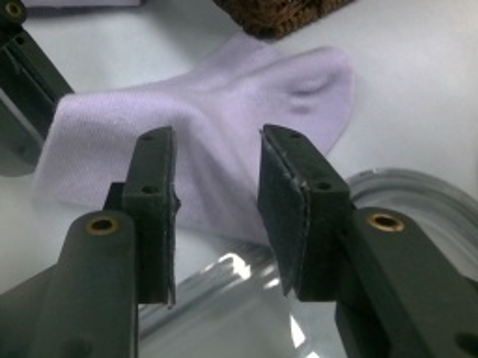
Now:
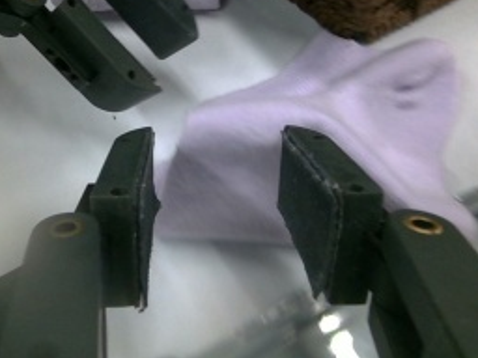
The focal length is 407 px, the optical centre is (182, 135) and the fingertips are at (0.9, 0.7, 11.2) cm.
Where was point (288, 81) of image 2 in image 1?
[198, 75]
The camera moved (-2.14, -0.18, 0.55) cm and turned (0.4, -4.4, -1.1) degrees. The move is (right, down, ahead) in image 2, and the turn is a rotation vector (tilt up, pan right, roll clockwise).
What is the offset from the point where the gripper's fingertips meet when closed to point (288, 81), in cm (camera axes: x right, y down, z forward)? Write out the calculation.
Match in image 1: (198, 75)
Lens distortion: small
Without the rotation = (198, 75) rotated by (-0.4, 4.4, 1.1) degrees = (231, 78)
Shift in x = 231 - 288 = -57 px
Pixels from centre = 231 - 182 = 49 px
Depth = (focal length · move right - pixels from centre · move ahead) / shift = (407 · (-2.14) - 49 · 0.55) / (-57) = (-870.98 - 26.95) / (-57) = -897.93 / (-57) = 15.8 cm
Right of the camera = (x - centre x) · depth / focal length = (288 - 182) · 15.8 / 407 = 4.1 cm
Down from the camera = (y - centre y) · depth / focal length = (81 - 135) · 15.8 / 407 = -2.1 cm
From the fingertips = (right, down, depth) - fingertips = (4.1, -2.1, 15.8) - (0.9, 0.7, 11.2) = (3.2, -2.8, 4.6) cm
Between the fingers? no
